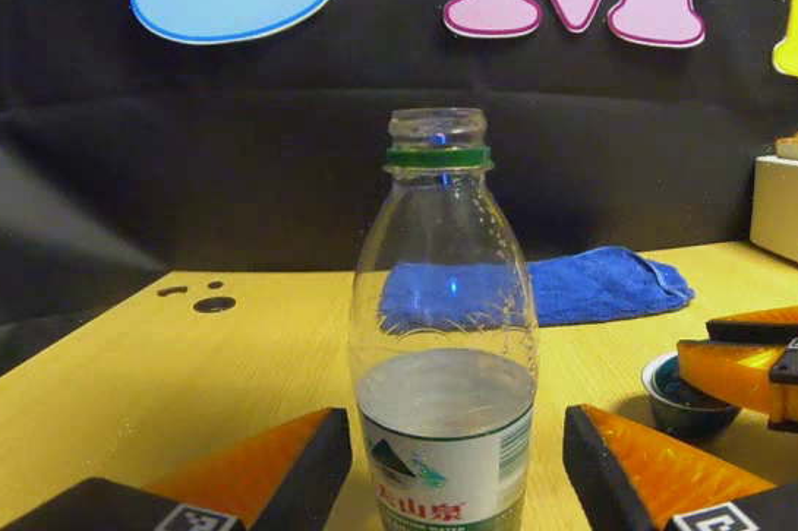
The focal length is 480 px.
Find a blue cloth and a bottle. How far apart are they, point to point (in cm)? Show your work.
Blue cloth: at (603, 284), depth ≈ 52.3 cm
Bottle: at (441, 313), depth ≈ 12.8 cm
Offset across the image ≈ 18.9 cm
Depth offset = 52.3 - 12.8 = 39.5 cm
Total distance = √(offset across the image² + depth offset²) = √(18.9² + 39.5²) = 43.8 cm
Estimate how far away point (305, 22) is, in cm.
51.2
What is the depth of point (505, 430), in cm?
13.0
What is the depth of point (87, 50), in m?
0.477
